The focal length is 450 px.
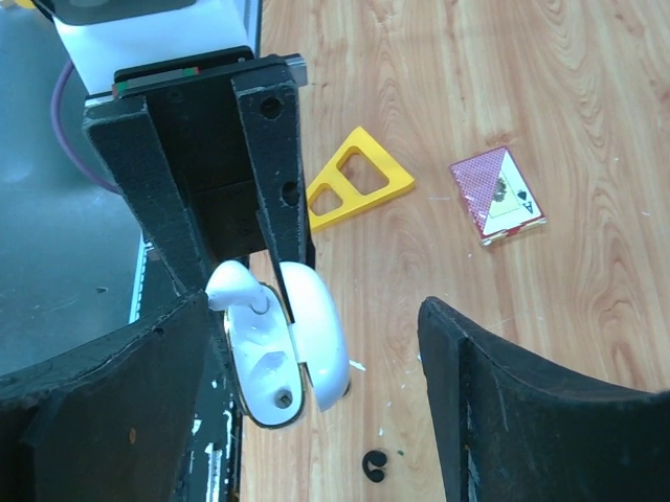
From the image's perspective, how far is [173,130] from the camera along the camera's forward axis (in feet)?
0.51

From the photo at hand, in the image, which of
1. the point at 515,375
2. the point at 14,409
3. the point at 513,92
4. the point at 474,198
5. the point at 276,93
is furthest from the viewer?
the point at 513,92

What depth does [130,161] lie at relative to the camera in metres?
0.15

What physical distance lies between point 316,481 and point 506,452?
39.2 cm

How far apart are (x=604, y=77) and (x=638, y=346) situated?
295 millimetres

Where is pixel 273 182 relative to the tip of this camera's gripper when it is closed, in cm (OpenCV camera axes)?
(-1.5, -4.2, 1.6)

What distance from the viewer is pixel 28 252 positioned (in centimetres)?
55.7

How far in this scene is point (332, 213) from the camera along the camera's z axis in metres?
0.49

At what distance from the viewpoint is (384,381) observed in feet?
1.43

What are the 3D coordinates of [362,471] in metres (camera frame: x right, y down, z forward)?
(0.025, 0.203, 0.413)

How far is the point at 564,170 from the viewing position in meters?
0.47

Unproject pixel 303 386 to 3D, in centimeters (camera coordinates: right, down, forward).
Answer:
(-1.1, 4.7, 15.6)

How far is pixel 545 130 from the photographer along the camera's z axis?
1.607 feet

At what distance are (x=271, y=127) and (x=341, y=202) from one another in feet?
1.12

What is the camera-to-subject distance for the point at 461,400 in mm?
98

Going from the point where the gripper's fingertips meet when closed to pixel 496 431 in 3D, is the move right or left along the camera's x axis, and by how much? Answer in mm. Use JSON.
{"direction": "right", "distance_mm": 35}

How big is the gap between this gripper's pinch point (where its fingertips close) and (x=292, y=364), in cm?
2.5

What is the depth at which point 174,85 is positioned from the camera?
0.15 meters

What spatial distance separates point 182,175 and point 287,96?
0.05 metres

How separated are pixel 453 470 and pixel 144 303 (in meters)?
0.47

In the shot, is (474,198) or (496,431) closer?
(496,431)

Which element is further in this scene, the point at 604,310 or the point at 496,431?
the point at 604,310

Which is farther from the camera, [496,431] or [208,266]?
[208,266]

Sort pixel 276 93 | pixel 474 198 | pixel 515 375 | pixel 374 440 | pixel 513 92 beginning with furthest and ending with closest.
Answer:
pixel 513 92
pixel 474 198
pixel 374 440
pixel 276 93
pixel 515 375

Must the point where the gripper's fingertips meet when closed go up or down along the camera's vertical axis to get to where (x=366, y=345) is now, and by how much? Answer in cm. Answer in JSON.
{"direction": "down", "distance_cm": 7.7}

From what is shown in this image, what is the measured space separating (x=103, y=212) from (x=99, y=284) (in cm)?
9.5

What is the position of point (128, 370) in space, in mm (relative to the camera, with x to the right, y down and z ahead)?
(-42, 24, 90)
